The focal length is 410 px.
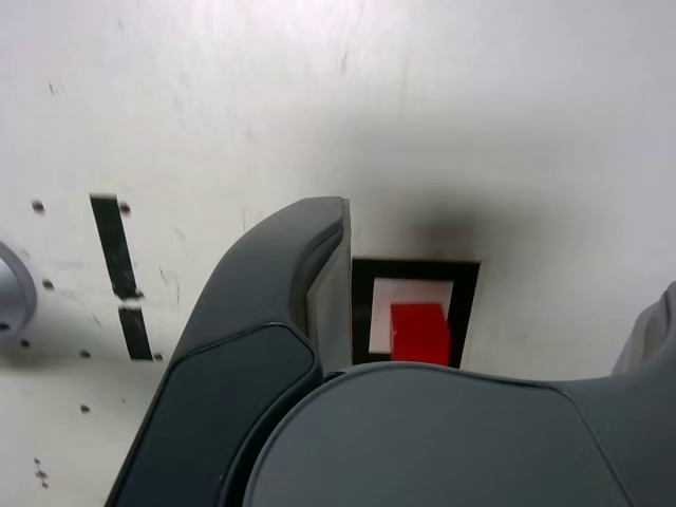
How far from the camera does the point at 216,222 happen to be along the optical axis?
0.30 metres

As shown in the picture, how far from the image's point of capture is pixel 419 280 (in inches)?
12.55

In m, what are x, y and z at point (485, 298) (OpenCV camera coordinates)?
(0.119, 0.035, 0.324)

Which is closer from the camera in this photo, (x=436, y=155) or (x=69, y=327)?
(x=436, y=155)

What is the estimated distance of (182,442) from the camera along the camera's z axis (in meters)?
0.06

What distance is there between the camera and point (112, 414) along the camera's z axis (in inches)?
15.47

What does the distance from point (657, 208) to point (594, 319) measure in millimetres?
96

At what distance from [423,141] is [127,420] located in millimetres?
372

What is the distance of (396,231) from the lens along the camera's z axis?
302mm

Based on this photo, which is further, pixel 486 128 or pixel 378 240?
pixel 378 240

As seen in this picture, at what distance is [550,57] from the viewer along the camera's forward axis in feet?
0.81

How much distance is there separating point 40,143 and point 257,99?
156mm

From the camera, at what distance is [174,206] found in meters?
0.30

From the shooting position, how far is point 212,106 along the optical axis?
269 millimetres

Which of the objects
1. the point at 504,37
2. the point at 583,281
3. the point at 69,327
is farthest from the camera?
the point at 69,327

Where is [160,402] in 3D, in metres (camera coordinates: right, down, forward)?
(-0.028, 0.024, 0.066)

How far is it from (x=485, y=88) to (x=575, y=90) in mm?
56

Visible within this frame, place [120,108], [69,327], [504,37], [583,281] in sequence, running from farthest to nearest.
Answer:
[69,327] → [583,281] → [120,108] → [504,37]

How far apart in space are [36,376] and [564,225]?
1.534 ft

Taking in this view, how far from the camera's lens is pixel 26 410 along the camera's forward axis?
39.6cm

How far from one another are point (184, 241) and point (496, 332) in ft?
0.85

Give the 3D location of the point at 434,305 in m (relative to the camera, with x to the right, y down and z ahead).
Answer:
(0.078, 0.040, 0.322)
